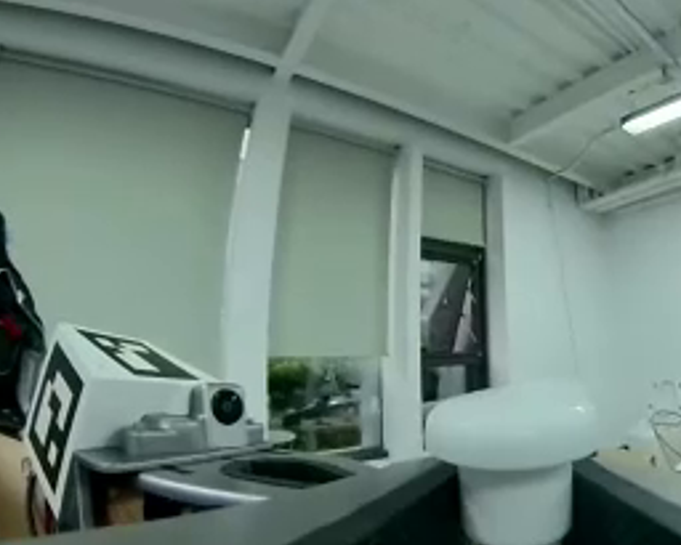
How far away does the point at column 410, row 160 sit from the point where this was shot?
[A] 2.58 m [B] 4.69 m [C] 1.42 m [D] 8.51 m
[A] 2.58 m
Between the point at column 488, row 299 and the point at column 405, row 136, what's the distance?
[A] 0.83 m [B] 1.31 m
[B] 1.31 m
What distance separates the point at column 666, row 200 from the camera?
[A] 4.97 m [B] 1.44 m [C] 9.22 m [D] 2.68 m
[D] 2.68 m
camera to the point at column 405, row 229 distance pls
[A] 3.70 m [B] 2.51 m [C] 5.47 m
[B] 2.51 m
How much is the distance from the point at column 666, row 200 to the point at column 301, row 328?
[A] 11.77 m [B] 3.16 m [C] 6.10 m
[B] 3.16 m
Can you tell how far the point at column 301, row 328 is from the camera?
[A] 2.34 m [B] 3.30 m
[A] 2.34 m
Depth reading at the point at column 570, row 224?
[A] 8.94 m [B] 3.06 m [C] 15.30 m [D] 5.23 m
[B] 3.06 m
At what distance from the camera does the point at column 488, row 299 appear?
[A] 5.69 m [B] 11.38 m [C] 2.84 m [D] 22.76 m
[C] 2.84 m
